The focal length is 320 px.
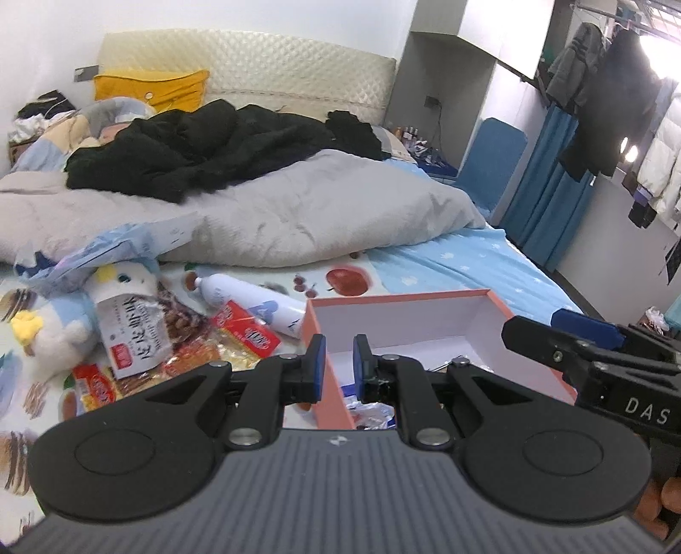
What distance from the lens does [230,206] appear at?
24.27 inches

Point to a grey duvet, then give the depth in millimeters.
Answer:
[277, 212], 673 millimeters

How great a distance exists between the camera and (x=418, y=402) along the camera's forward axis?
7.5 cm

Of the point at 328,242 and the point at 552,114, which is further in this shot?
the point at 552,114

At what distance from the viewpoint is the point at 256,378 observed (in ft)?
0.288

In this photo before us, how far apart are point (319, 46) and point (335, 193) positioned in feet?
4.467

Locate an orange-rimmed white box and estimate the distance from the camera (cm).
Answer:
[408,298], 47.2 cm

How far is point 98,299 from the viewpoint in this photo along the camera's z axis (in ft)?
1.121

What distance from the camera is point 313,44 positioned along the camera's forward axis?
5.001 ft

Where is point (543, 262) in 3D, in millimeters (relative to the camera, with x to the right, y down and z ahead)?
(1575, -38, 2126)

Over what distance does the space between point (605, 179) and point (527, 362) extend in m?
2.113

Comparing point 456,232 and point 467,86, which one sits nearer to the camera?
point 456,232

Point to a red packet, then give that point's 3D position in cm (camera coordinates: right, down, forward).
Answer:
(247, 330), at (-14.0, 9.4, 45.8)

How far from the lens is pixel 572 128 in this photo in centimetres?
169.7

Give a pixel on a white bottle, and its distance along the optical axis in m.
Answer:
[255,298], 0.479 m

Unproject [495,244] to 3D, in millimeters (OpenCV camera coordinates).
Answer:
(518, -78, 979)

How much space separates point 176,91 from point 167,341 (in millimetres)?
1477

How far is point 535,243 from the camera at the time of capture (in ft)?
7.035

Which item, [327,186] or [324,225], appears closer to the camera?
[324,225]

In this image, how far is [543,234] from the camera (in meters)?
2.082

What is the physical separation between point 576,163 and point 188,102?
197.3 centimetres

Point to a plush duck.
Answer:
(46, 328)
